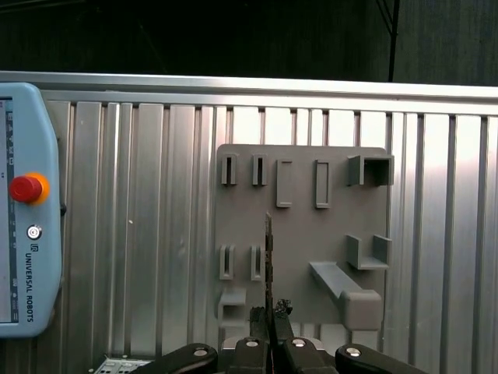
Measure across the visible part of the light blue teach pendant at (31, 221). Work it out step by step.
Actual size ≈ 28.9 cm
Opposite edges: (31, 84), (31, 336)
Apparent size = 336 - 84 = 252 px
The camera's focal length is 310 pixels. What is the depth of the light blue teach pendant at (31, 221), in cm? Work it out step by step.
Distance = focal length × actual size / apparent size = 310 × 28.9 / 252 = 35.6 cm
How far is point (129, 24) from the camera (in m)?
1.175
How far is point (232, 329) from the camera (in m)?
0.383
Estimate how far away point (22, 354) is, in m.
0.384
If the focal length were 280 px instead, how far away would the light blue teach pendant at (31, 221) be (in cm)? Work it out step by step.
Distance = focal length × actual size / apparent size = 280 × 28.9 / 252 = 32.1 cm
